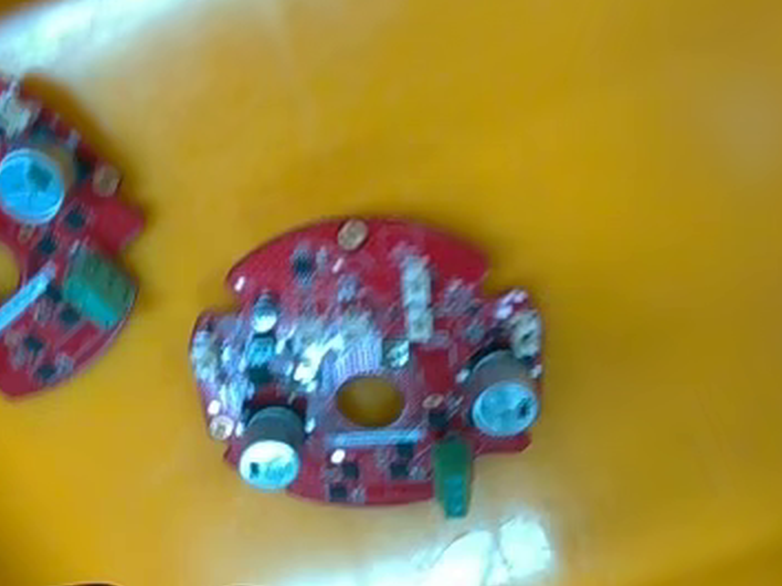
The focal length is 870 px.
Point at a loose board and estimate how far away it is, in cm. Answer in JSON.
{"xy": [372, 361], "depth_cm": 22.7}
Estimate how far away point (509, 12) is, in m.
0.20
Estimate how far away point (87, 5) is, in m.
0.21
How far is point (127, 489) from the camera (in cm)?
25.9
